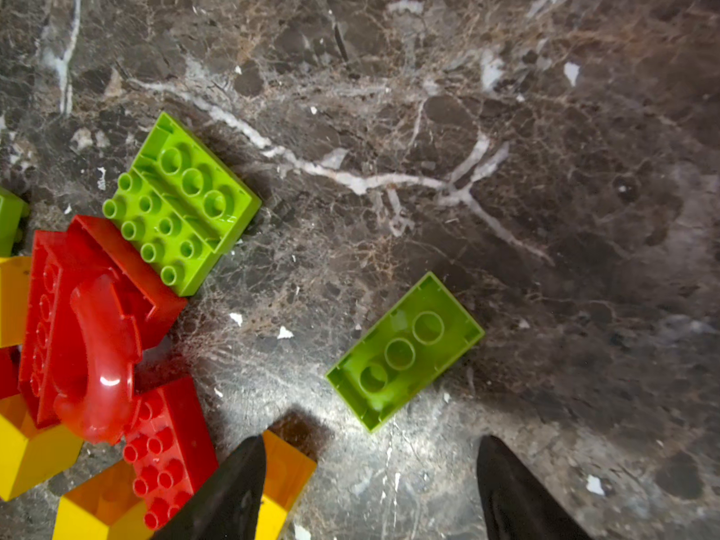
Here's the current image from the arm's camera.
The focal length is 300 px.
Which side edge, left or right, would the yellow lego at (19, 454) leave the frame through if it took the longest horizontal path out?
right
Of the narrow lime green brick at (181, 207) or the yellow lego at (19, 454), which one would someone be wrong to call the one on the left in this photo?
the narrow lime green brick
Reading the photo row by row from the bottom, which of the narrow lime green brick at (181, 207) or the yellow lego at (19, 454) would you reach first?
the yellow lego
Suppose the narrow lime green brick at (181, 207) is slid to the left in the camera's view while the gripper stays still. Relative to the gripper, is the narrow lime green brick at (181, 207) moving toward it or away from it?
away from it
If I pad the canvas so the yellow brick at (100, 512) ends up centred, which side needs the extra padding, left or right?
left
